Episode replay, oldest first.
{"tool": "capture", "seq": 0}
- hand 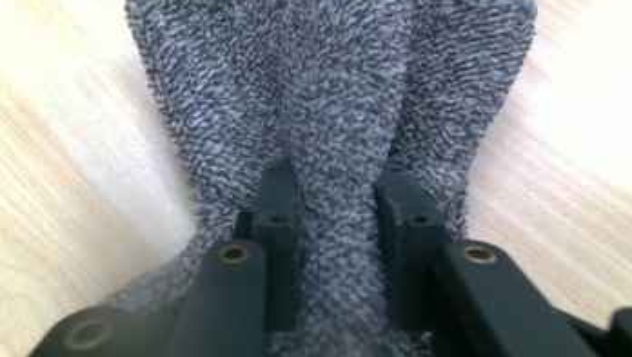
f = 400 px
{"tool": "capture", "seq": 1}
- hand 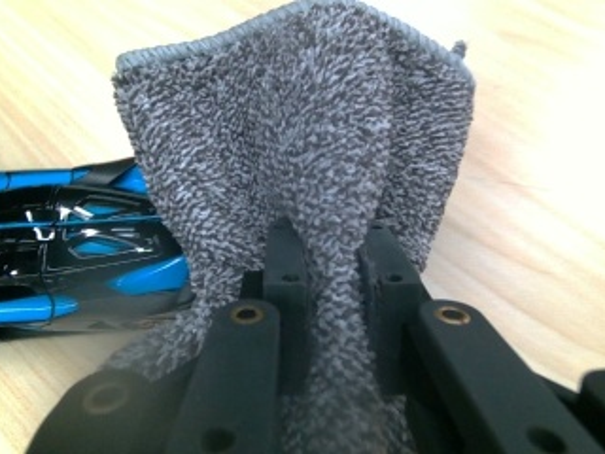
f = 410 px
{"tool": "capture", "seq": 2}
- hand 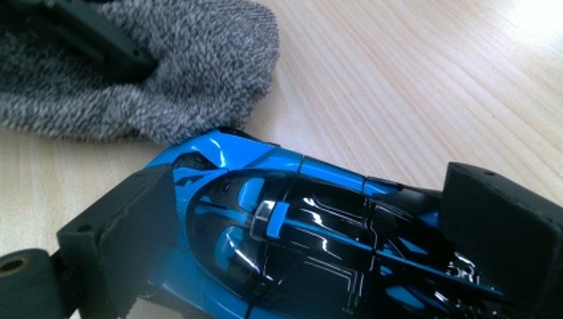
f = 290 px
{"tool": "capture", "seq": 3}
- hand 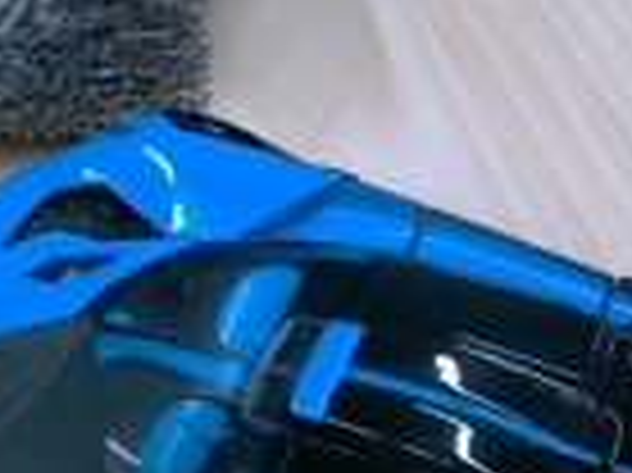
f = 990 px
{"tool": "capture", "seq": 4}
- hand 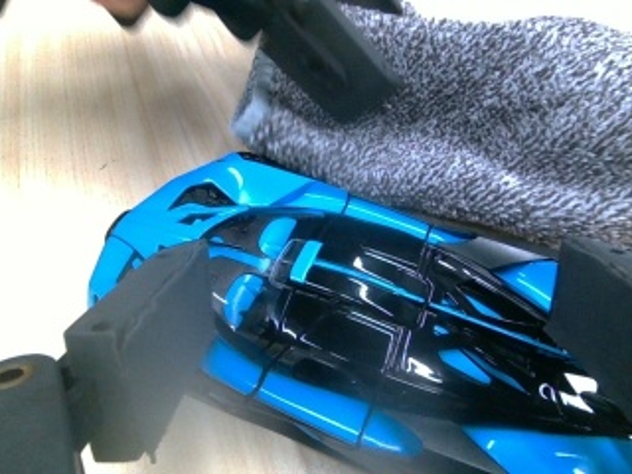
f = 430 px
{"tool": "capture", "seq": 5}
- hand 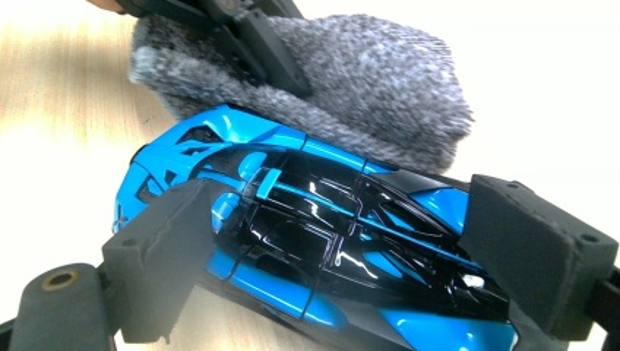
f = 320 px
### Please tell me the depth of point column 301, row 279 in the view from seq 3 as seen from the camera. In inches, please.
4.6 inches.

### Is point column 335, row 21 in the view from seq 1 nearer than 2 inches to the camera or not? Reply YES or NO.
NO.

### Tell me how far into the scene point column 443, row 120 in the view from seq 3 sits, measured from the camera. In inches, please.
6.5 inches.

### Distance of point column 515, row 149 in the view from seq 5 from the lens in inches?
6.0 inches.

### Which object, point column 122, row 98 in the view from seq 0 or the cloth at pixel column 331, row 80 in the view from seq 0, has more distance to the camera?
Point column 122, row 98 in the view from seq 0.

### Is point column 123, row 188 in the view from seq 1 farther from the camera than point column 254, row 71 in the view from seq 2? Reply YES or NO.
YES.

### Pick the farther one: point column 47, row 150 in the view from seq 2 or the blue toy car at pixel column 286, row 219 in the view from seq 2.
Point column 47, row 150 in the view from seq 2.

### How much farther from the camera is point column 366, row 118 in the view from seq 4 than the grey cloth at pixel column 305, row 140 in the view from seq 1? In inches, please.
1.7 inches.

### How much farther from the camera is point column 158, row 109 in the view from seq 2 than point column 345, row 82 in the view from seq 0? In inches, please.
1.3 inches.

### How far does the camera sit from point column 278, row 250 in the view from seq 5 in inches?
3.3 inches.

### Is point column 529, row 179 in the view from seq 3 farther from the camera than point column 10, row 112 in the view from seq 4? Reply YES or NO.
NO.

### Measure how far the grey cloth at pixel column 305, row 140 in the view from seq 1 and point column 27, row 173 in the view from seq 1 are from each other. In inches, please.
5.1 inches.

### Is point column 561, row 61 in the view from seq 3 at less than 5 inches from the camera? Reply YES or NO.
NO.

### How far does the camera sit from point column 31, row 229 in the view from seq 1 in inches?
5.5 inches.

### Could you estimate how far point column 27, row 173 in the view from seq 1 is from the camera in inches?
6.3 inches.

